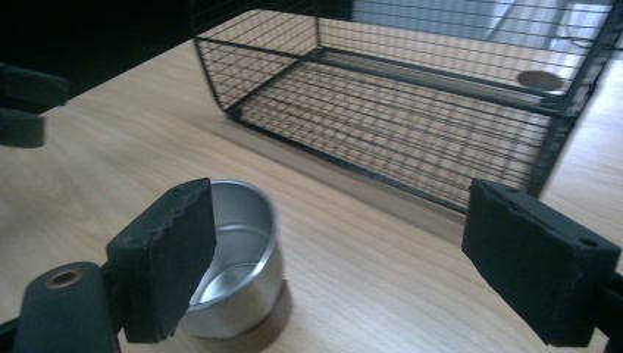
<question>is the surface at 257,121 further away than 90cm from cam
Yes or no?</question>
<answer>no</answer>
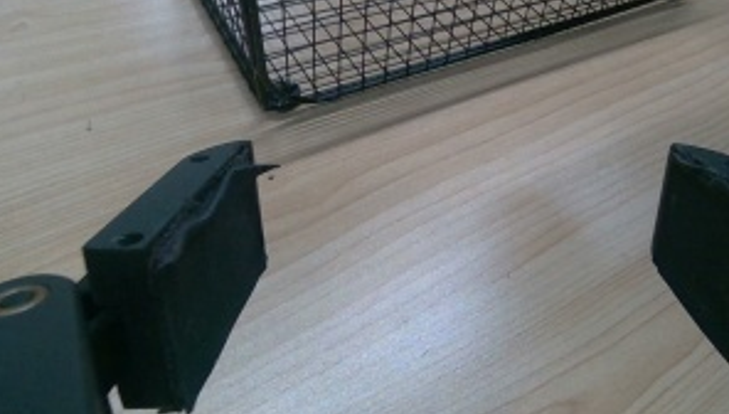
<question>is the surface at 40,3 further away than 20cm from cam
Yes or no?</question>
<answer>yes</answer>
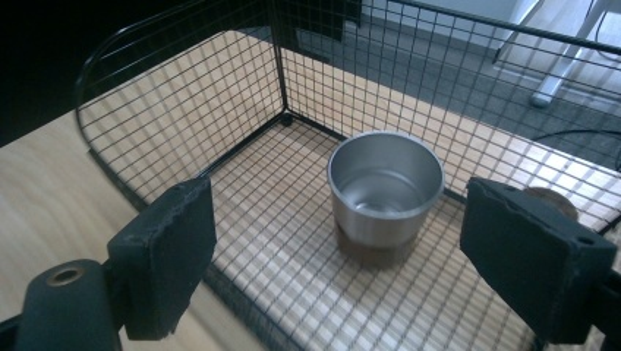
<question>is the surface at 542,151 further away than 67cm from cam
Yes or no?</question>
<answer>no</answer>
